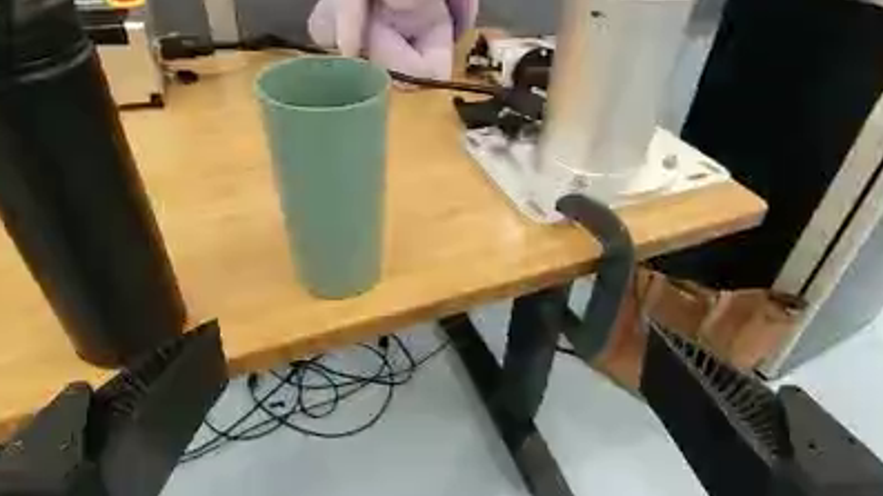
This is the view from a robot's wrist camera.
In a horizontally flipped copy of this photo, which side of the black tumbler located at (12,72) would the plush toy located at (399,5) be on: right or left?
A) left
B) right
A
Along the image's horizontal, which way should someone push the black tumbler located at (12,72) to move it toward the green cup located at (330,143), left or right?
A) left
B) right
B
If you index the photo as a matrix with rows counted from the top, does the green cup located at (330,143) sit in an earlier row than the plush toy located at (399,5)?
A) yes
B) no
B
